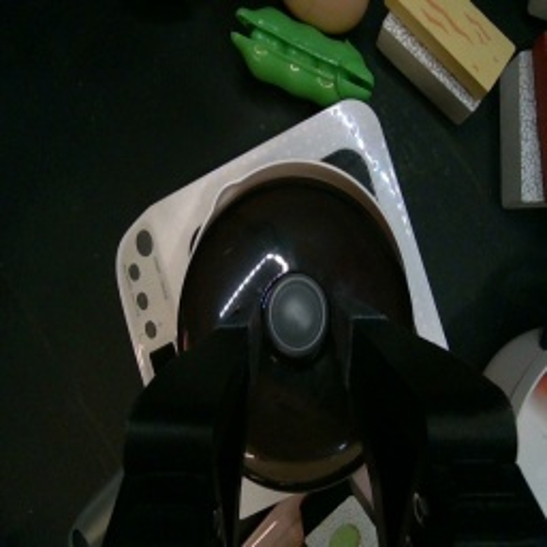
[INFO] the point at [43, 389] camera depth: 24.5 cm.
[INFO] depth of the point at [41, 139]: 25.0 cm.
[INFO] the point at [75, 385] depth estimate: 24.3 cm.
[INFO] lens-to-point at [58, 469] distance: 24.2 cm.
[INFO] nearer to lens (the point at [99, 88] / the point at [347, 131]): The point at [347, 131].
